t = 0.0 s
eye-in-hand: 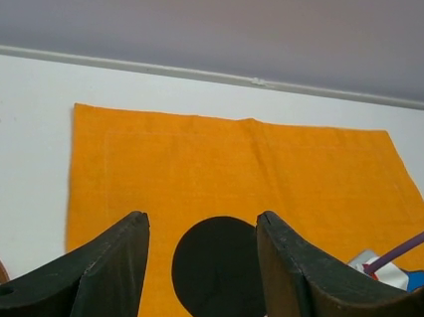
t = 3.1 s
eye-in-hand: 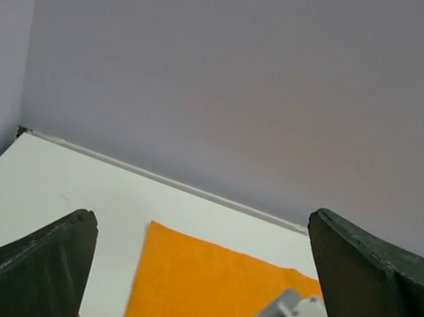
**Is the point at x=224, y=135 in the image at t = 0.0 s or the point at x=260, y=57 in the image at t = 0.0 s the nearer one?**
The point at x=224, y=135 in the image at t = 0.0 s is nearer.

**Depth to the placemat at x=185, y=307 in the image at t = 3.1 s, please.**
56.3 centimetres, roughly.

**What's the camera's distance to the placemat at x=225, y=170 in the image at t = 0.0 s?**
The depth is 57.7 centimetres.

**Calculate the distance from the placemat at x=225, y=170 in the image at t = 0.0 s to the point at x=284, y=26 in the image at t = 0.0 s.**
That's roughly 28.1 centimetres.

